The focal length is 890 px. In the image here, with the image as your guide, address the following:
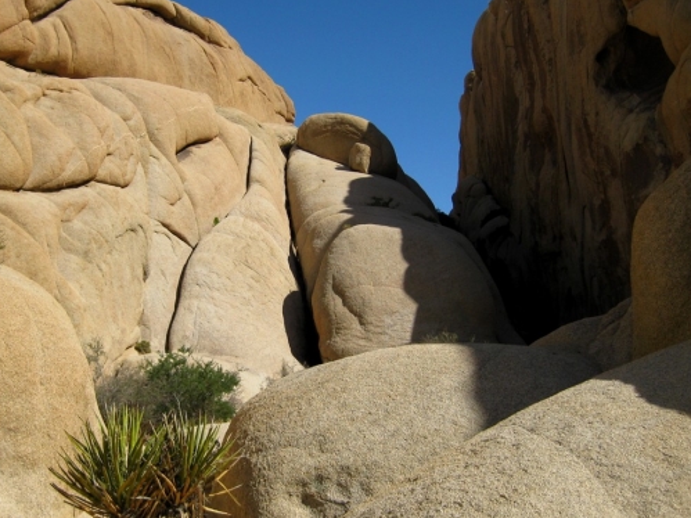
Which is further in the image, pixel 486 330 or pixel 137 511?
pixel 486 330

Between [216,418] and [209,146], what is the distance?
36.5 feet

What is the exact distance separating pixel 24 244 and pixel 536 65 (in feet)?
48.6

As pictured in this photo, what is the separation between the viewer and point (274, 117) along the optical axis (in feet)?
108

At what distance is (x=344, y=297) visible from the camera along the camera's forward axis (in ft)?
62.6

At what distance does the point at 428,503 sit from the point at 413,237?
15.0m

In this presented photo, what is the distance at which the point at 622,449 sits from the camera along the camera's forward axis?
569cm

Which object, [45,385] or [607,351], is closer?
[45,385]

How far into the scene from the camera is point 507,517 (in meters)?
5.18

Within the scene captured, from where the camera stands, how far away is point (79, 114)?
16700 millimetres

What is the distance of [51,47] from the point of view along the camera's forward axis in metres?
20.9

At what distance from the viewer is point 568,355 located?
32.1 ft

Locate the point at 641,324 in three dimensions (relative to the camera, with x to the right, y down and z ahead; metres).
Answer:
(3.05, 0.68, 9.21)

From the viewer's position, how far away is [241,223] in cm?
2168

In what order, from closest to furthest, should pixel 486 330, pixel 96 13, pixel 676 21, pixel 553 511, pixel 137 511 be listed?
pixel 553 511, pixel 137 511, pixel 676 21, pixel 486 330, pixel 96 13

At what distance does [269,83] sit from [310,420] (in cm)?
2594

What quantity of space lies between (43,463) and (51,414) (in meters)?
0.48

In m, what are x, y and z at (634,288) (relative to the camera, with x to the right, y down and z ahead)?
(3.08, 0.32, 9.53)

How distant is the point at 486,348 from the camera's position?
958 cm

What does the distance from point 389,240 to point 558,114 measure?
17.8 feet

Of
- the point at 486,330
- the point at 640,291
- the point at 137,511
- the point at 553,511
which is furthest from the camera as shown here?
the point at 486,330

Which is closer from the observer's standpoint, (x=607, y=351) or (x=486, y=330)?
(x=607, y=351)

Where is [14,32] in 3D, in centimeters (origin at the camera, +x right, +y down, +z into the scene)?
(-734, -502, 1950)
